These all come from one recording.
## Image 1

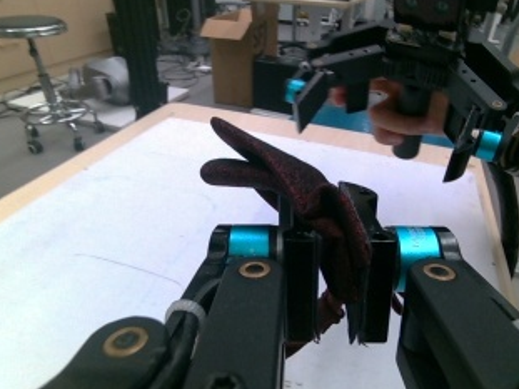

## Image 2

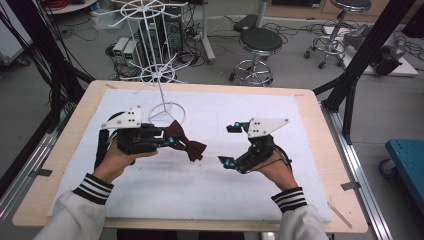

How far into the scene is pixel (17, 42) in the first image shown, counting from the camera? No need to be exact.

Approx. 2.5 m.

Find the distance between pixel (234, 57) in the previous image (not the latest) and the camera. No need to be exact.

Approx. 2.2 m.

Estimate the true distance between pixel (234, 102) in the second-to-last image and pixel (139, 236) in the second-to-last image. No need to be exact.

Approx. 2.1 m.

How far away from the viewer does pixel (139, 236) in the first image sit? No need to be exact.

Approx. 0.4 m.

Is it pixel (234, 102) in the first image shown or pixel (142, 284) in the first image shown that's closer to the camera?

Pixel (142, 284) in the first image shown.

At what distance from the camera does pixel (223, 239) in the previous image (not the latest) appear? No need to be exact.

Approx. 0.1 m.

